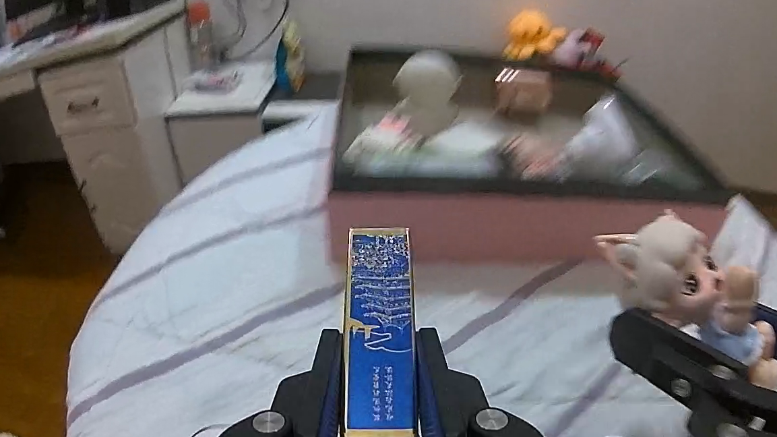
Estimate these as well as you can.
From the camera's view, to reach the doll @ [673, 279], which way must the white figurine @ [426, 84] travel horizontally?

right

Is the white figurine narrow enough for the jaws at an opening of 2cm?

no

Which vertical direction in the frame gets the white figurine over to the doll?

down

Along the camera's depth axis, is the white figurine farther or closer than the doll?

farther

